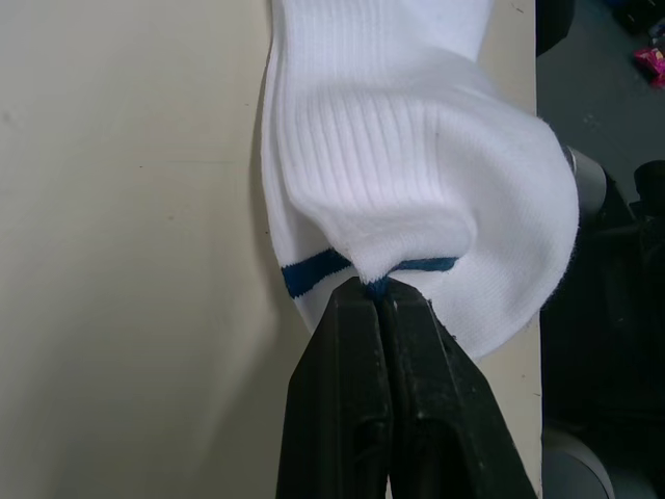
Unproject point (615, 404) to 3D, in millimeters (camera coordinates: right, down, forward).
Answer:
(178, 98, 254)

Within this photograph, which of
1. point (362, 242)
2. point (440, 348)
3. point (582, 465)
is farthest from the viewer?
point (582, 465)

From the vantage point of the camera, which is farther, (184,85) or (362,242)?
(184,85)

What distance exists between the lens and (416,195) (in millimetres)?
101

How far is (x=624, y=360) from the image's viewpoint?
251mm

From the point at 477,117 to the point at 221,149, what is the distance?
73mm

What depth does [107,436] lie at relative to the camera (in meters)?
0.091

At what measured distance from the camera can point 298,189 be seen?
0.101 metres

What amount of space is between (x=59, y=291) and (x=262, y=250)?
50 millimetres

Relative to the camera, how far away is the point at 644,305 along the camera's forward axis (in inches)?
9.87

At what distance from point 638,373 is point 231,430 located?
26.0cm

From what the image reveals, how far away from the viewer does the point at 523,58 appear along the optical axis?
190mm

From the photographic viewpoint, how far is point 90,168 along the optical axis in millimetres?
111

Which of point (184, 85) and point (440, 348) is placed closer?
point (440, 348)

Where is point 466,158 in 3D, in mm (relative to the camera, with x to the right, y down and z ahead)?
(33, -22, 101)

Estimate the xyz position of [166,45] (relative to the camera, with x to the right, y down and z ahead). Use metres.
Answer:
(-0.053, -0.065, 0.132)

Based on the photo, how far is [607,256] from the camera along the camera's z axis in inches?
10.90

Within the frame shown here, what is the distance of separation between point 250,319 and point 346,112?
0.059 meters

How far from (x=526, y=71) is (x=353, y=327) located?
17.1 cm

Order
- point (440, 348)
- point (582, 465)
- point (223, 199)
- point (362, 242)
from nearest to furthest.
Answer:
1. point (440, 348)
2. point (362, 242)
3. point (223, 199)
4. point (582, 465)

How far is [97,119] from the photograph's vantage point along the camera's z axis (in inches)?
4.58

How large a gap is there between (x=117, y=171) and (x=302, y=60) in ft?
0.203
